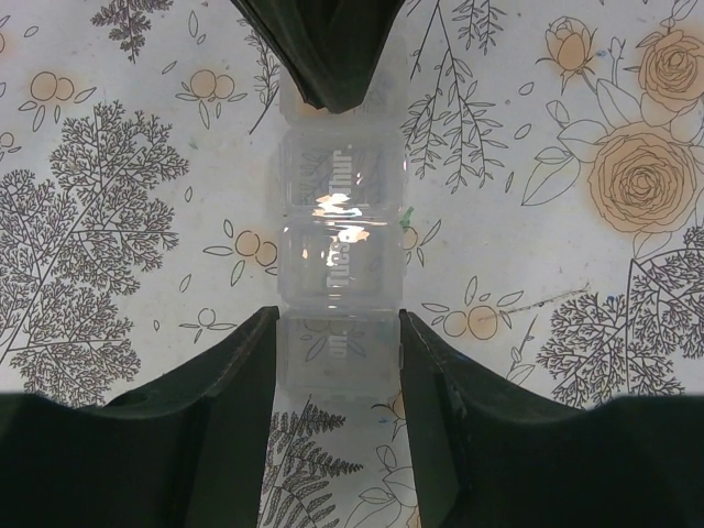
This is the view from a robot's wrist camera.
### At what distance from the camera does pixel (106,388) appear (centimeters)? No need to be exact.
16 cm

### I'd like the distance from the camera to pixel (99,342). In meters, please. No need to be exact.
0.16 m

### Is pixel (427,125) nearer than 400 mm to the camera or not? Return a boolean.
true

